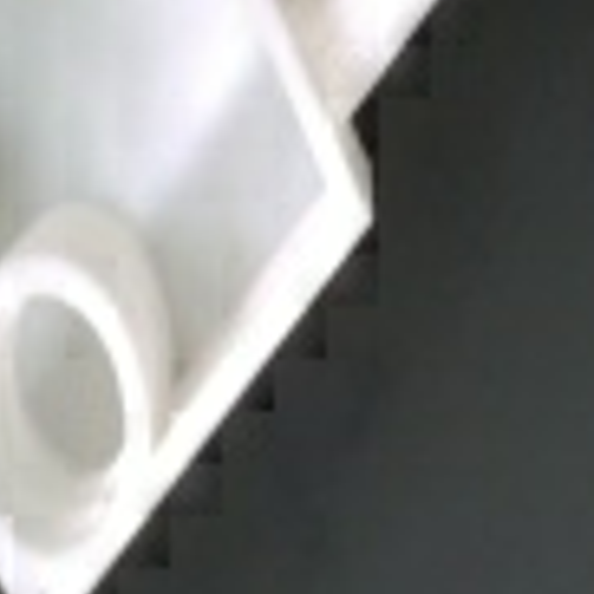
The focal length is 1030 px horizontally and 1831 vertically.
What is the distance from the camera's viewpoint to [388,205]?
19.5 centimetres

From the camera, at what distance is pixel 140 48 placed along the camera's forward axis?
0.191 m

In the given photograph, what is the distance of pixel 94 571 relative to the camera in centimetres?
17.6

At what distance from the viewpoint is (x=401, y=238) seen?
196mm

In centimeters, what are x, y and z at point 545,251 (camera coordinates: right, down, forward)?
(4.7, -0.5, 19.5)

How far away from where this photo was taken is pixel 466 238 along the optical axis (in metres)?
0.195

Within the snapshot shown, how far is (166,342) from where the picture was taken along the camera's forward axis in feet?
0.632

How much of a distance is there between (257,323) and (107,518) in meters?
0.032

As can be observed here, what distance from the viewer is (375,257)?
0.644ft

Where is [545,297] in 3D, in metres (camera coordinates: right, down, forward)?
(0.048, 0.000, 0.196)

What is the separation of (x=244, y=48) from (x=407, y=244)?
0.037 meters

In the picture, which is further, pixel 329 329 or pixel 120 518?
pixel 329 329

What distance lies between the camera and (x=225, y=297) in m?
0.196

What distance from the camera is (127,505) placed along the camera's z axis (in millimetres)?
175

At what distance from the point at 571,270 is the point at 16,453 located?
10.4 centimetres

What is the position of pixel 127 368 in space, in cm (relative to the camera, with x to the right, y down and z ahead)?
(-2.8, 0.7, 17.2)

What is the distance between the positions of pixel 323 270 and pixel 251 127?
0.102 ft

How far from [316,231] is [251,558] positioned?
0.050 meters

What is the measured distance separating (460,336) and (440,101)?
0.026 metres
